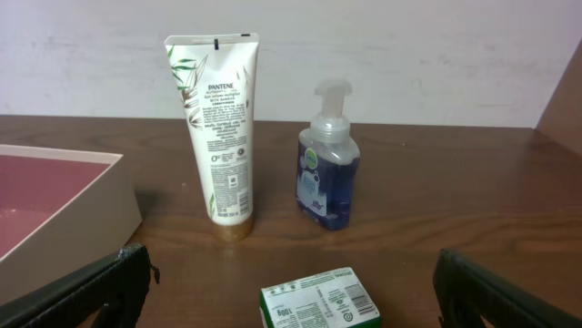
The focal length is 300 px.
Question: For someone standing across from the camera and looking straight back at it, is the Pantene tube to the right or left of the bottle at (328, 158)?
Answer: right

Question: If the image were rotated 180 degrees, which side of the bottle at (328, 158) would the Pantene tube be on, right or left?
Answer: right

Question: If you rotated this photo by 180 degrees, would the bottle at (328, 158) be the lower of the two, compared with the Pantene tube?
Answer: no

